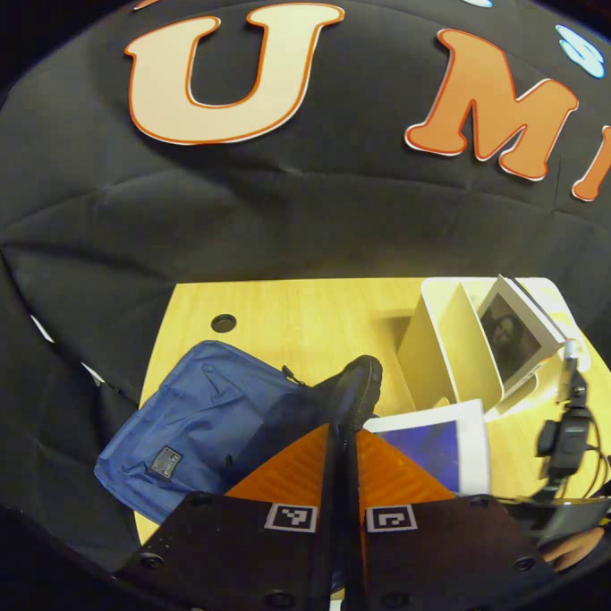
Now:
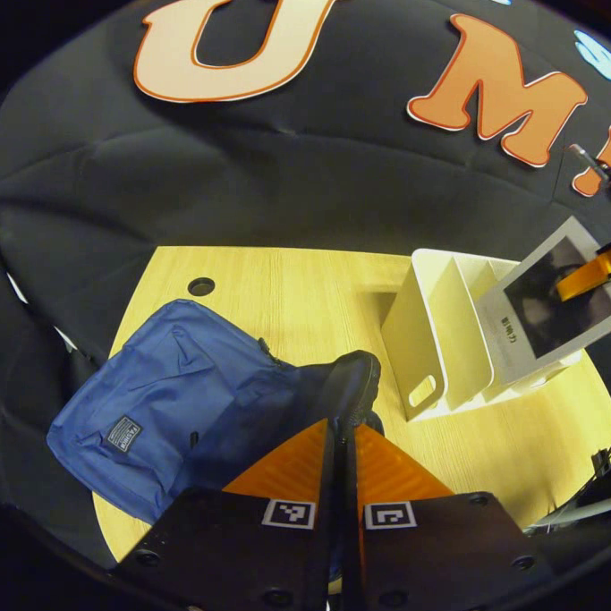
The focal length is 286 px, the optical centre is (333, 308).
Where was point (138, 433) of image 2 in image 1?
[179, 460]
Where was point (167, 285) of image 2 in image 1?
[191, 322]
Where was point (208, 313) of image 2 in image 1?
[234, 350]
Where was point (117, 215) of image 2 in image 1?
[136, 254]
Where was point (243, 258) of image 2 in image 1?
[261, 292]
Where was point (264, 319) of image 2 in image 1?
[286, 349]
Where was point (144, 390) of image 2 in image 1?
[182, 423]
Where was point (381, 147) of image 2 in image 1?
[383, 178]
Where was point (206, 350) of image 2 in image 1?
[235, 382]
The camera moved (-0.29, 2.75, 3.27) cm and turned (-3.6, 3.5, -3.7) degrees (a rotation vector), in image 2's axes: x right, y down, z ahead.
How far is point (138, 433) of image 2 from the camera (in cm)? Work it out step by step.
Same point in image 1: (179, 460)
Lens distortion: too large to triangulate
Depth: about 22.5 cm
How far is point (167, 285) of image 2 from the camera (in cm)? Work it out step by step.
Same point in image 1: (191, 322)
Lens distortion: too large to triangulate
Depth: about 51.4 cm
